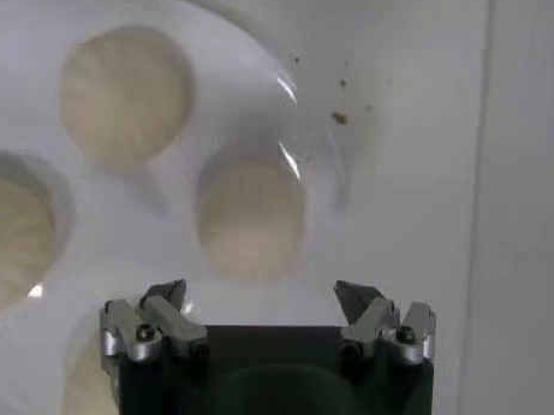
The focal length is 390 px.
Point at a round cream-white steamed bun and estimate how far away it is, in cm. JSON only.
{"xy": [125, 83], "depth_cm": 25.5}
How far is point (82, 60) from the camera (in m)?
0.25
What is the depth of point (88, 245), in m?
0.26
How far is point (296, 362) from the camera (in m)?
0.15
